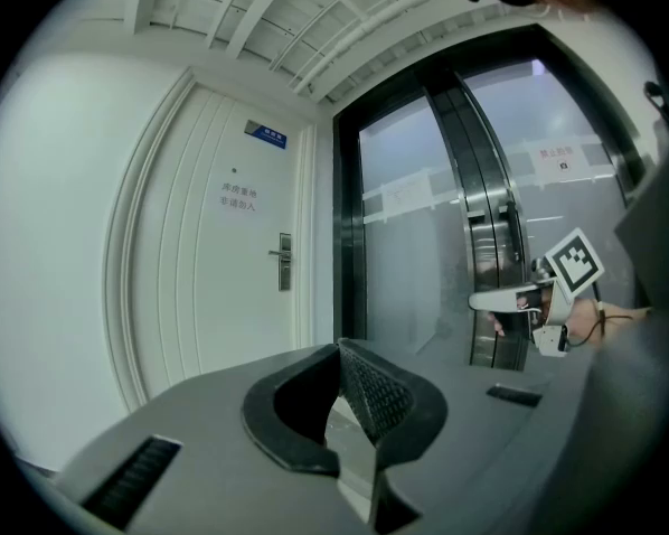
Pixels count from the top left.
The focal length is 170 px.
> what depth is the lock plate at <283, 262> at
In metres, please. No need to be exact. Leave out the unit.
0.96
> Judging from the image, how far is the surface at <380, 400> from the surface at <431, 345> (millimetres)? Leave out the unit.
949
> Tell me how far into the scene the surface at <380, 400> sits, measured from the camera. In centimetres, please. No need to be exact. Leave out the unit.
7
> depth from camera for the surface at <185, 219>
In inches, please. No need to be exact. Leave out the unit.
24
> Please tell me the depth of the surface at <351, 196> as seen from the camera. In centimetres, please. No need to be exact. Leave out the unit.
126
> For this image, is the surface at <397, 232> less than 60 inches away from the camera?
Yes
